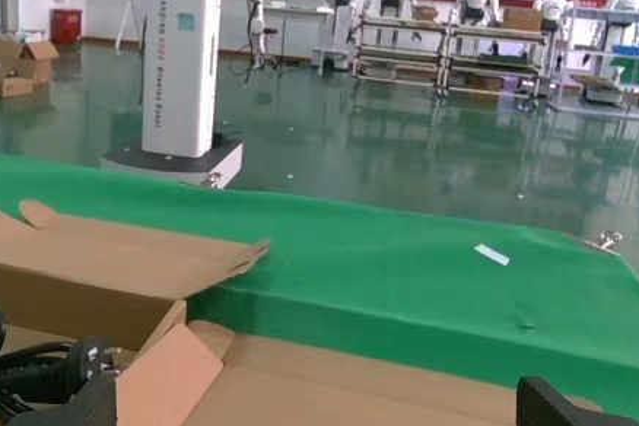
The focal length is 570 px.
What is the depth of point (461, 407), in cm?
41.4
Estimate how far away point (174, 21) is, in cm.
247.7
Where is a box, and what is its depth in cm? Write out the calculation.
Location: (518, 18)
Opposite edges: (504, 17), (542, 21)
Apparent span = √((542 − 504)² + (21 − 17)²) = 38 px
Actual span ≈ 35.5 cm
Distance from the camera = focal length × actual span / apparent span = 570 × 35.5 / 38 = 532.5 cm
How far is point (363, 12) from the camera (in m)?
6.135
